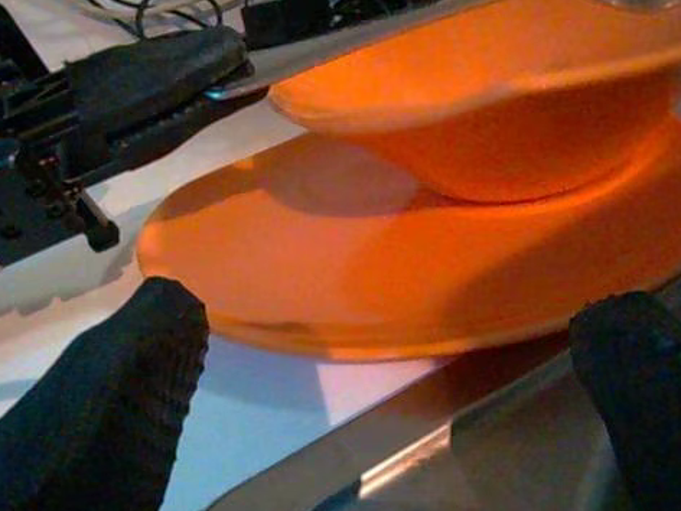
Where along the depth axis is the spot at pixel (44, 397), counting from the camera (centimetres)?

Maybe 7.0 centimetres.

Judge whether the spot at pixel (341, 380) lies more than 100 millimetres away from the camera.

yes

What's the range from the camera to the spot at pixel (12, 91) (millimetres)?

Somewhere near 188 millimetres.

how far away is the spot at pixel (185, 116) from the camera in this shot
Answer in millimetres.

It's about 199 millimetres away.

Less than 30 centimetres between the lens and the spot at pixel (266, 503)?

yes

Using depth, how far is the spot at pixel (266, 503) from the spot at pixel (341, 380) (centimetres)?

Roughly 4.6 centimetres.

